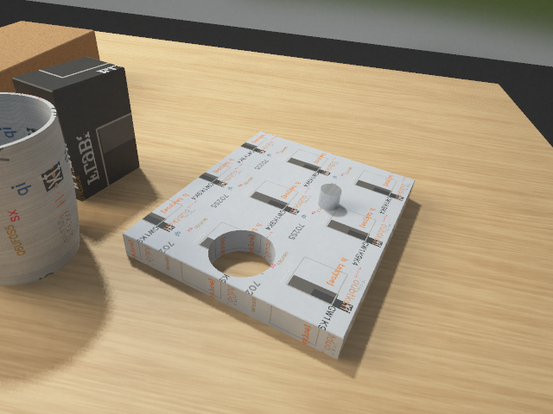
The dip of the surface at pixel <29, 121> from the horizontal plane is 89°.
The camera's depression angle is 37°.
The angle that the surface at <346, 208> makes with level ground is 0°.
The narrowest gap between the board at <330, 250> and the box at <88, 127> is 71 millimetres.
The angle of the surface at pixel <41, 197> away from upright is 2°.
